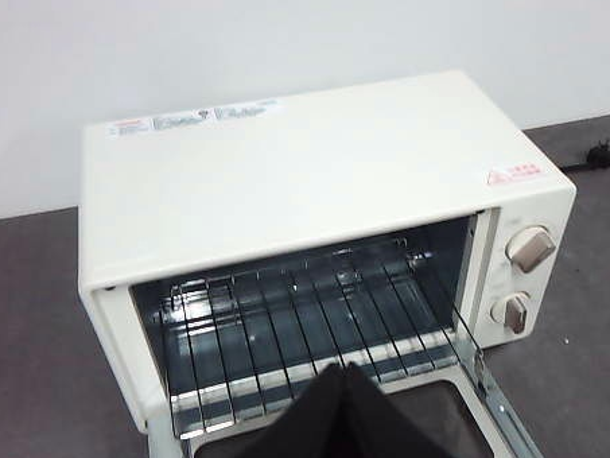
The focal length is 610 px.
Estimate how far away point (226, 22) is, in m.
0.69
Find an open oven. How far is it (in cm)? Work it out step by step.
Position in the image: (306, 163)
Opposite edges: (78, 289), (547, 284)
Size in pixels = sqrt((547 - 78)^2 + (289 - 284)^2) = 469 px
Real size ≈ 36.8 cm
Depth = focal length * real size / size in pixels = 610 * 36.8 / 469 = 47.9 cm
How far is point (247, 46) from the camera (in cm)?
71.2
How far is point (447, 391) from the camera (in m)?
0.54
